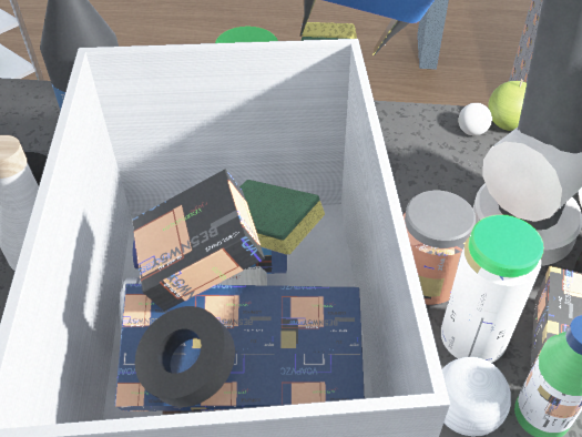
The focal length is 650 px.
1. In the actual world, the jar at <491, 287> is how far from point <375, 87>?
1.997 metres
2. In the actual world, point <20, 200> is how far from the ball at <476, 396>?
0.399 metres
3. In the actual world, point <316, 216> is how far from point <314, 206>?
0.010 metres
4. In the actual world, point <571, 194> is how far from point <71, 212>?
0.466 metres
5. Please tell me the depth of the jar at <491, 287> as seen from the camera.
0.532 metres
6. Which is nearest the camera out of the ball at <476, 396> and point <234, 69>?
the ball at <476, 396>
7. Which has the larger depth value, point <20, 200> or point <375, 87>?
point <375, 87>
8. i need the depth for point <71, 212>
0.533 metres
